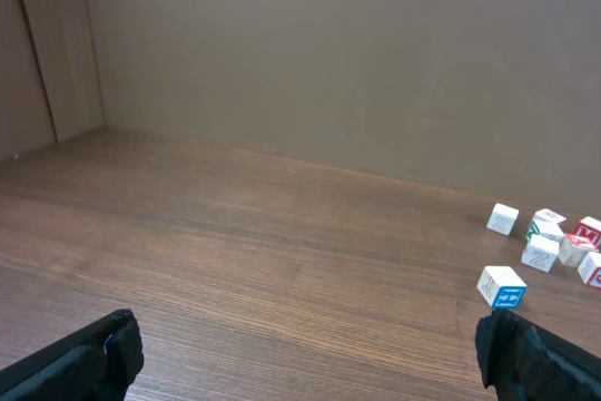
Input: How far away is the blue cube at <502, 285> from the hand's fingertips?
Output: About 32 centimetres straight-line.
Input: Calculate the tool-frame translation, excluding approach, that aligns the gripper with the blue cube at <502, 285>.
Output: Go 18 centimetres to the right and 16 centimetres down.
